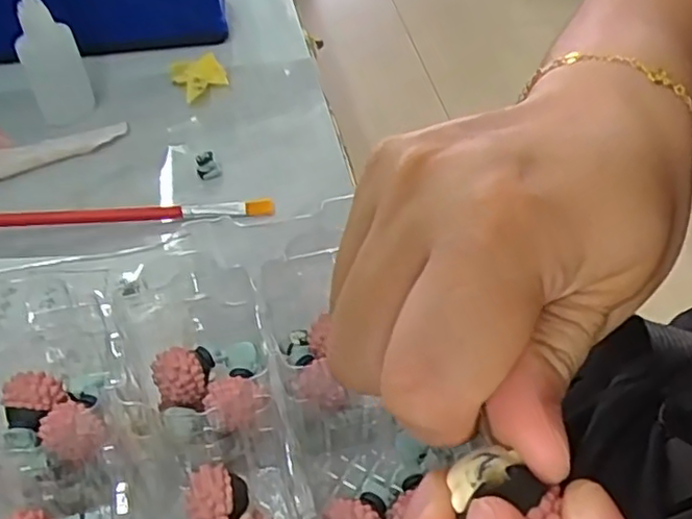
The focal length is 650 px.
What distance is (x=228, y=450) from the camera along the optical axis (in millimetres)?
213

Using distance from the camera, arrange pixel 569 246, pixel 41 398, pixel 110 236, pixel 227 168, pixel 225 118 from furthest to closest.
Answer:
pixel 225 118 → pixel 227 168 → pixel 110 236 → pixel 41 398 → pixel 569 246

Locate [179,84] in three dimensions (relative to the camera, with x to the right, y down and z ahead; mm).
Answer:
(-105, -110, 412)

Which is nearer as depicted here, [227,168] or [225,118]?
[227,168]

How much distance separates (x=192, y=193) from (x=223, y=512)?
194mm

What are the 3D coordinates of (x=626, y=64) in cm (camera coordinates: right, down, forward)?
(7.9, -5.5, 18.4)

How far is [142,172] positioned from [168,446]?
0.19 m

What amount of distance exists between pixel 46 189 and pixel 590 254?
11.94 inches

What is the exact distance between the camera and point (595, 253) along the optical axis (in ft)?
0.41

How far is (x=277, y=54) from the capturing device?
67.1 centimetres

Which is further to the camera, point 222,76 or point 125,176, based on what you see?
point 222,76

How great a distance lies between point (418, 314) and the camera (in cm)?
11.8

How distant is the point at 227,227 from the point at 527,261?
226mm

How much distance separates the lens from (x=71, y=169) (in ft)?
1.17

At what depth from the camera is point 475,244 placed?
0.12m

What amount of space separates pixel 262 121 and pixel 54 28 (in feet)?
0.41

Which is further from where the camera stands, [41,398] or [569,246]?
[41,398]

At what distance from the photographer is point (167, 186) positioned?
35.1cm

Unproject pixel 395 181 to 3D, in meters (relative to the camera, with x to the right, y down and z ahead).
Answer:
(0.010, -0.016, 0.135)

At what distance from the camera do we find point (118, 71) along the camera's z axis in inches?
17.01

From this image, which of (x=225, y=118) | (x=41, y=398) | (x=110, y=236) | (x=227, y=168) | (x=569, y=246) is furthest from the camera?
(x=225, y=118)

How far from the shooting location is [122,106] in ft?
1.31

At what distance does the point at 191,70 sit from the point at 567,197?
0.34 m
